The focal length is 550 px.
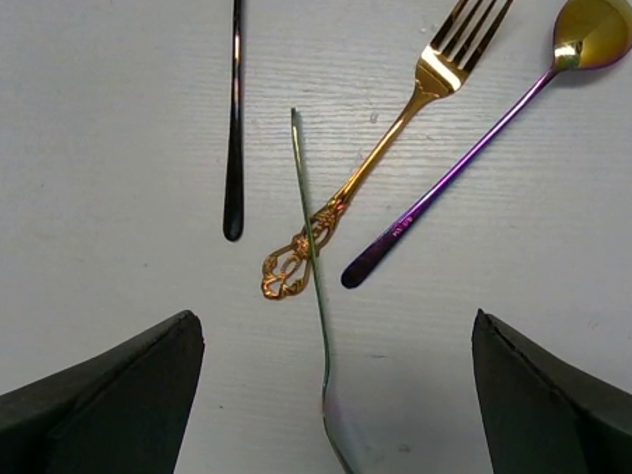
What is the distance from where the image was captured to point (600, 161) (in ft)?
0.906

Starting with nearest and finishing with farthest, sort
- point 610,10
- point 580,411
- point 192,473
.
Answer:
point 580,411 < point 610,10 < point 192,473

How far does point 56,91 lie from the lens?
32.7cm

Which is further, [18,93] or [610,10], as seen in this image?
[18,93]

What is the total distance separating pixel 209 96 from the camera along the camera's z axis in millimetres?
312

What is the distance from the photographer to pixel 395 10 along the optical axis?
0.967 ft

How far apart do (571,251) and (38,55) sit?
316mm

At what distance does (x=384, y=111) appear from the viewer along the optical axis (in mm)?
295

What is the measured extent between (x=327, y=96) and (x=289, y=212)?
0.216 feet

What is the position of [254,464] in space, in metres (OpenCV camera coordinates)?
(-0.035, 0.128, 0.306)

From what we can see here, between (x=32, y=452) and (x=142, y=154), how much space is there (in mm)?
262

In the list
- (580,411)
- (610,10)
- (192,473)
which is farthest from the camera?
(192,473)

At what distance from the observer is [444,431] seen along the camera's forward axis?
28.8 cm

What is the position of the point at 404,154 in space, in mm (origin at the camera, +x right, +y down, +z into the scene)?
(47, -44, 293)

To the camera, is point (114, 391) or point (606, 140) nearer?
point (114, 391)

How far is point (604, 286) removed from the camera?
27.5cm

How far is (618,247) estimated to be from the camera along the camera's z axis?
274mm

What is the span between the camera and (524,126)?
28.3cm

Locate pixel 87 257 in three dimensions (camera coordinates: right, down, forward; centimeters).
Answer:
(-13.0, 1.2, 32.3)

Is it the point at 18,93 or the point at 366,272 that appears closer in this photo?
the point at 366,272

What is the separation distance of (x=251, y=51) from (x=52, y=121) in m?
0.122

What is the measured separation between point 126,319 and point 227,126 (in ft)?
0.403

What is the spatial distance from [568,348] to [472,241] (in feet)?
0.248
